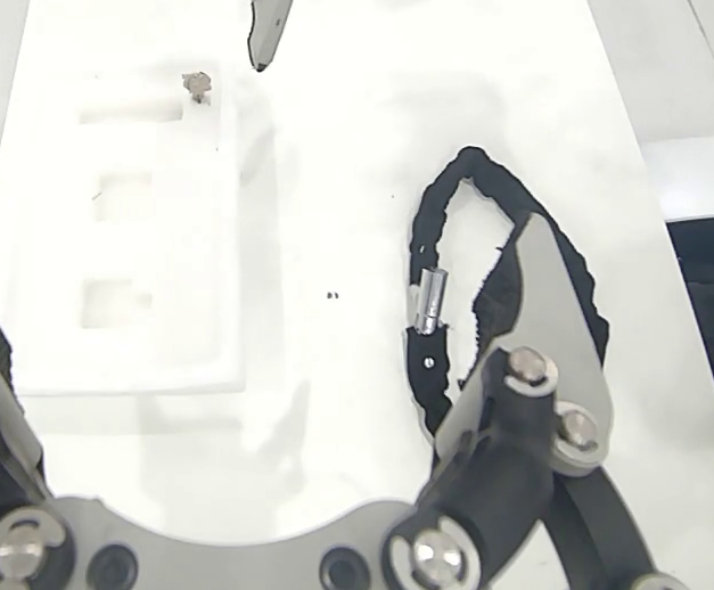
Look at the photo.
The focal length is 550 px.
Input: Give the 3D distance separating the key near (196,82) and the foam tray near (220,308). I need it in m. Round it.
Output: 0.21
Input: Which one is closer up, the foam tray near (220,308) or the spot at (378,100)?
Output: foam tray near (220,308)
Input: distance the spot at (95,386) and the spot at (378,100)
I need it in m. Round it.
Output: 0.35
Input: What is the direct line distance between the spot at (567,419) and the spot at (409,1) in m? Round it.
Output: 0.56
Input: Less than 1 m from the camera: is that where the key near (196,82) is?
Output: Yes.
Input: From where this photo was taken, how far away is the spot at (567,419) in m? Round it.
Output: 0.09
